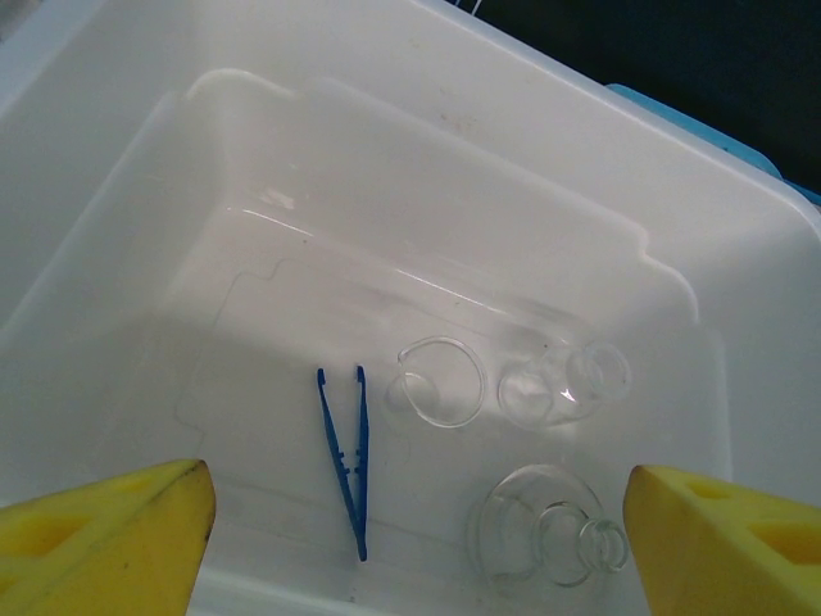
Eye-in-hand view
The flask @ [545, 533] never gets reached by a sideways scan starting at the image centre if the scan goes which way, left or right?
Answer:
Left
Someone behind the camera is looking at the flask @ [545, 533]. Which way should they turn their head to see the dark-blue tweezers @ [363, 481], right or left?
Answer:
Left
